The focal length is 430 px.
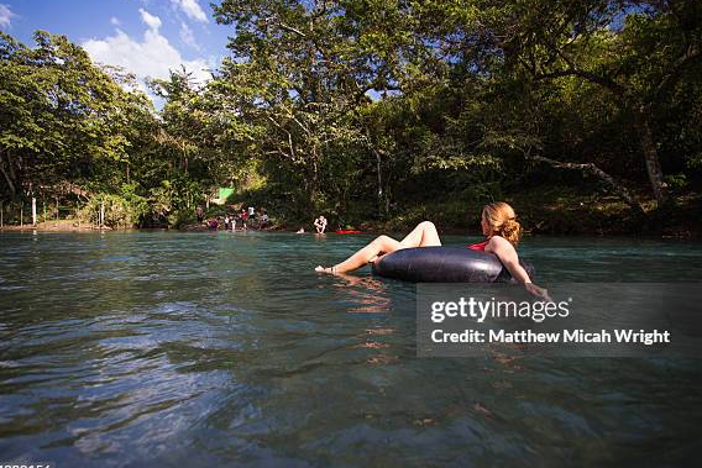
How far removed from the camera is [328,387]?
218 centimetres

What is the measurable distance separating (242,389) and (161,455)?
1.99 feet

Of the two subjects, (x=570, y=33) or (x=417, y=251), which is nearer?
(x=417, y=251)

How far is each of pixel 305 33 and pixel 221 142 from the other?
6.99 metres

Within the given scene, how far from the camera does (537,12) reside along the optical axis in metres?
12.4

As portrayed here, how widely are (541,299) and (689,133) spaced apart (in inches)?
620

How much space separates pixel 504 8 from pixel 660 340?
12.7 meters

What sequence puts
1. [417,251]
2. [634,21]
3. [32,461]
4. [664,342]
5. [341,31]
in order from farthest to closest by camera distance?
1. [341,31]
2. [634,21]
3. [417,251]
4. [664,342]
5. [32,461]

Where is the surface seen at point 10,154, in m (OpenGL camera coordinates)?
(-21.83, 5.07, -27.58)

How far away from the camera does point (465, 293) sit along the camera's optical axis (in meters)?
4.59

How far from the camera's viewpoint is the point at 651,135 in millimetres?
15760

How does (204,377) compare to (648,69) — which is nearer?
(204,377)

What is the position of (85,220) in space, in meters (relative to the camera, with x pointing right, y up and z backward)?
(-16.60, 0.85, -26.94)

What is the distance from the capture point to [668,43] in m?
12.9

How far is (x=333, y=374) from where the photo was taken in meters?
2.34

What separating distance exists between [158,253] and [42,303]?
596 centimetres

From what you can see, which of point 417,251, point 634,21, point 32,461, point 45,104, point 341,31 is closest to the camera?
point 32,461

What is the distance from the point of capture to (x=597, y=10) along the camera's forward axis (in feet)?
42.5

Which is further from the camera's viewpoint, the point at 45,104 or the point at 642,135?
the point at 45,104

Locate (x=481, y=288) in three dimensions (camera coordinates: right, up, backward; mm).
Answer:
(1451, -606, -4815)

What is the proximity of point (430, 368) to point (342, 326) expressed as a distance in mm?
1047

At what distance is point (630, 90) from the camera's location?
1438cm

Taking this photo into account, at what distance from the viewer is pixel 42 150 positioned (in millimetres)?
28001
